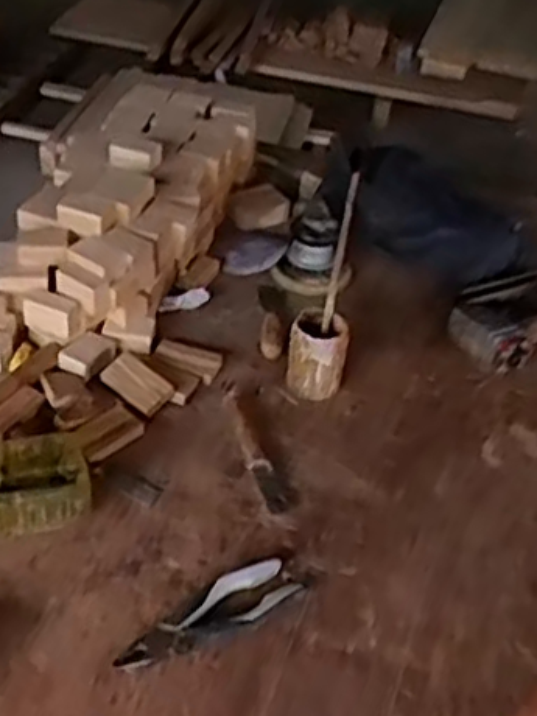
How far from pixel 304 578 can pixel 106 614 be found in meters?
0.200

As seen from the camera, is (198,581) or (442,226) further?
(442,226)

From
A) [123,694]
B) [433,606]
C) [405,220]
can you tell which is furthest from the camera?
[405,220]

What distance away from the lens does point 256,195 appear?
1.400 meters

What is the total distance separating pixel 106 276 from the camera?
3.626ft

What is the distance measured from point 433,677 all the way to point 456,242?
2.200 ft

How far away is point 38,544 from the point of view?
2.908 feet

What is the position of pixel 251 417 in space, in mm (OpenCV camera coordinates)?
(-21, 72, 1081)

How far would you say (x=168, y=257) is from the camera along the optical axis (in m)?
1.180

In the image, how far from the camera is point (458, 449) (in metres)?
1.035

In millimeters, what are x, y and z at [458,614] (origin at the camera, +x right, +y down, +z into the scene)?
(187, 252, 875)

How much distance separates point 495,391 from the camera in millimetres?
1123

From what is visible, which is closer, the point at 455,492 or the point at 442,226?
the point at 455,492

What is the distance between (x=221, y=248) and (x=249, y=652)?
0.695 metres

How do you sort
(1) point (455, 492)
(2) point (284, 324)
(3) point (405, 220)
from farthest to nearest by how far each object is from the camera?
(3) point (405, 220) → (2) point (284, 324) → (1) point (455, 492)

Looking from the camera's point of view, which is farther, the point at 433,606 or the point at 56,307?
the point at 56,307

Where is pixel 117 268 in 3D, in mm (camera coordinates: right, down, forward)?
(-187, -111, 1117)

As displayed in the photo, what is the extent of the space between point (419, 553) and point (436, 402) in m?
0.236

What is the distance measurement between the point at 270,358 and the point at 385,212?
1.117 ft

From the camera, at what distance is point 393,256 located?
4.238 feet

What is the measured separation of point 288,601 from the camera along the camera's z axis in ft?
2.789

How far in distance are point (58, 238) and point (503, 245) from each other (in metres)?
0.616

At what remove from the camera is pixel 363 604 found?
34.14 inches
